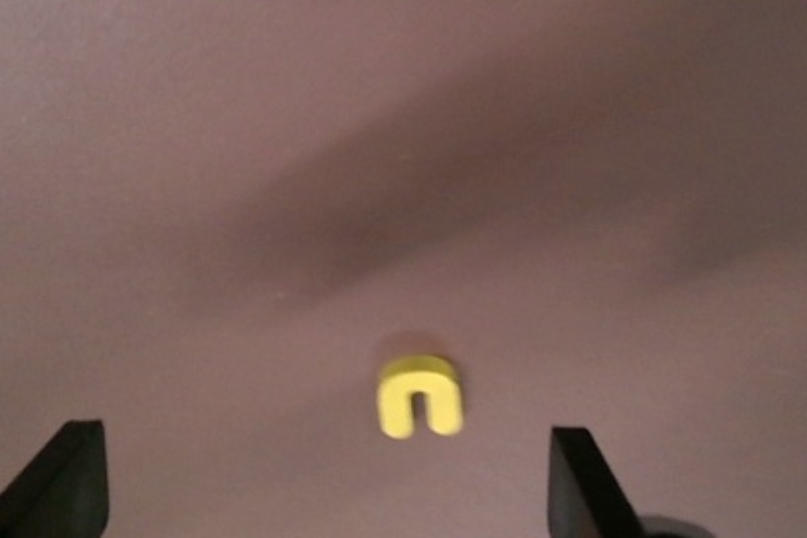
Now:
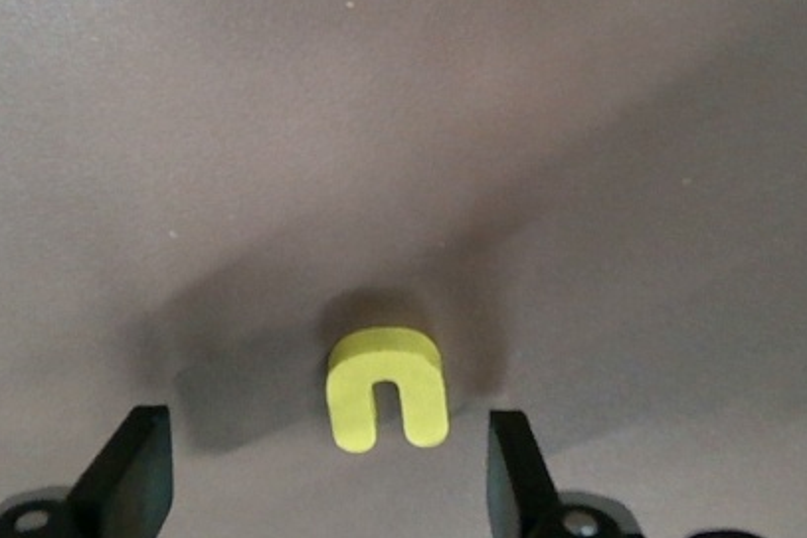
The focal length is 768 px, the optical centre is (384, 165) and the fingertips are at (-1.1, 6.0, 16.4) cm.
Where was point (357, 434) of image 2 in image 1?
[398, 426]
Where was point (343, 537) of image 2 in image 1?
[382, 496]
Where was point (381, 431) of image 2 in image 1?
[416, 425]
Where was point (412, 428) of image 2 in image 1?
[438, 422]
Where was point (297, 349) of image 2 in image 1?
[341, 368]
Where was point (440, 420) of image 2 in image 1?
[457, 416]
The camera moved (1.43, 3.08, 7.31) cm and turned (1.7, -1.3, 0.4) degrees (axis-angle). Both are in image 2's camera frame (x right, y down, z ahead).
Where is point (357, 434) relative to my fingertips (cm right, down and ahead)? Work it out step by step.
Match in image 1: (398, 426)
Lens distortion: small
Without the rotation = (398, 426) rotated by (-1.7, 1.3, -0.4) degrees = (418, 452)
Disparity in x = 418 - 357 = 61 px
Pixels from centre = 418 - 384 = 34 px
Depth = (focal length × move right - pixels from centre × move ahead) / disparity = (768 × 1.43 - 34 × 7.31) / 61 = (1098.24 - 248.54) / 61 = 849.7 / 61 = 13.9 cm
Right of the camera = (x - centre x) × depth / focal length = (357 - 384) × 13.9 / 768 = -0.5 cm
Down from the camera = (y - centre y) × depth / focal length = (434 - 165) × 13.9 / 768 = 4.9 cm
Offset = (right, down, depth) - fingertips = (-0.5, 4.9, 13.9) - (-1.1, 6.0, 16.4) = (0.6, -1.1, -2.5) cm
If I closed now, would that point be between the fingertips? maybe
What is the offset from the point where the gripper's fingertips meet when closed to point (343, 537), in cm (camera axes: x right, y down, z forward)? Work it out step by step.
Match in image 1: (382, 496)
Lens distortion: small
Without the rotation = (382, 496) rotated by (-1.7, 1.3, -0.4) degrees = (402, 523)
Disparity in x = 402 - 343 = 59 px
Pixels from centre = 402 - 384 = 18 px
Depth = (focal length × move right - pixels from centre × move ahead) / disparity = (768 × 1.43 - 18 × 7.31) / 59 = (1098.24 - 131.58) / 59 = 966.66 / 59 = 16.4 cm
Right of the camera = (x - centre x) × depth / focal length = (343 - 384) × 16.4 / 768 = -0.9 cm
Down from the camera = (y - centre y) × depth / focal length = (537 - 165) × 16.4 / 768 = 7.9 cm
Offset = (right, down, depth) - fingertips = (-0.9, 7.9, 16.4) - (-1.1, 6.0, 16.4) = (0.2, 1.9, 0.0) cm
If I closed now, would that point be between the fingertips? no
